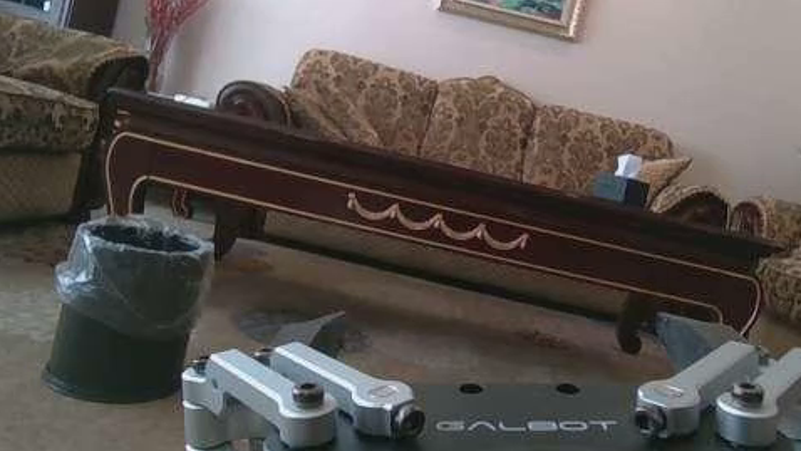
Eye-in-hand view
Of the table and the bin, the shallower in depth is the bin.
